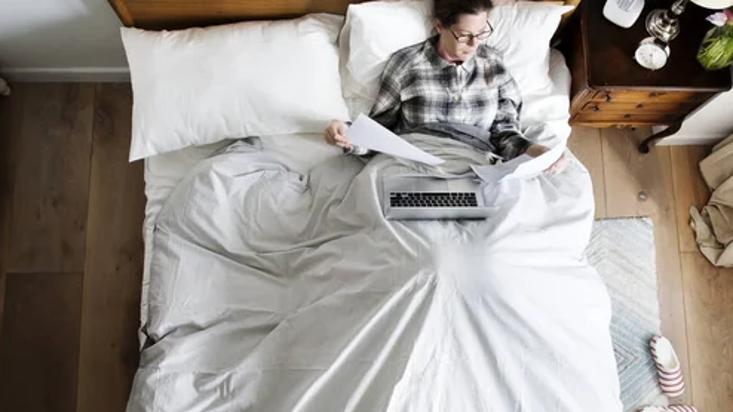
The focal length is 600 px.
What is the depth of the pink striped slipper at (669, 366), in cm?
188.1
